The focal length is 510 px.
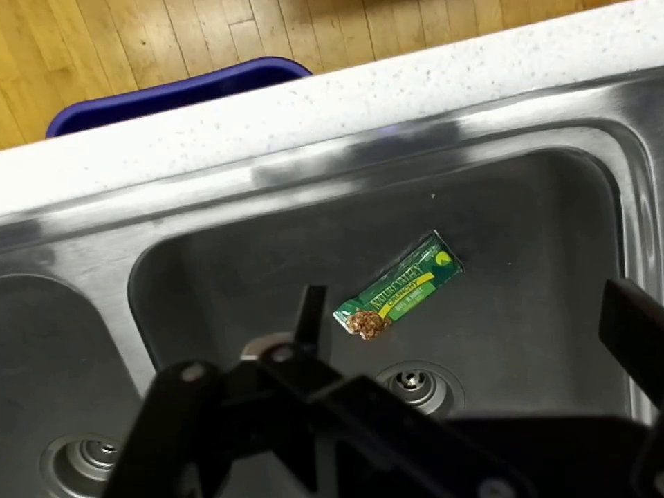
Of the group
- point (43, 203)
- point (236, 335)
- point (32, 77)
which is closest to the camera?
point (43, 203)

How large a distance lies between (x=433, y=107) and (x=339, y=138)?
65 mm

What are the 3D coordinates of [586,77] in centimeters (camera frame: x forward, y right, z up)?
(31.7, 16.4, 11.1)

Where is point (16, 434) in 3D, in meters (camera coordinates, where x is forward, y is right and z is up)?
(0.576, -0.340, -0.201)

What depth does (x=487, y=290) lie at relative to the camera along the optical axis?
0.49 meters

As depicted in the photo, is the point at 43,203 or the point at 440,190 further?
the point at 440,190

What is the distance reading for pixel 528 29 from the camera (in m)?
0.31

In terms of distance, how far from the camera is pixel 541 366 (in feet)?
1.71

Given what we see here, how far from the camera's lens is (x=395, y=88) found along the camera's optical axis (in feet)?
1.07

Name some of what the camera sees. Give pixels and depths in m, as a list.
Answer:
- sink (539, 228): 0.467 m
- Nature Valley Crunchy bar (400, 285): 0.482 m
- drain (413, 384): 0.537 m

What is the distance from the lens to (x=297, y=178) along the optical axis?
13.54 inches

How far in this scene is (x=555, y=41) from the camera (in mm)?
311

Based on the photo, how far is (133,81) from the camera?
1218mm

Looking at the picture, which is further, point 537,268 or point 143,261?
point 537,268

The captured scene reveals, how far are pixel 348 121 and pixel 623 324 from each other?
0.23 metres

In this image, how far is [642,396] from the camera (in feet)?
1.27

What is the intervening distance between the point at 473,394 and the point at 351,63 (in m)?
0.90

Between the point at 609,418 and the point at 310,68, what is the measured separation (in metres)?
1.21
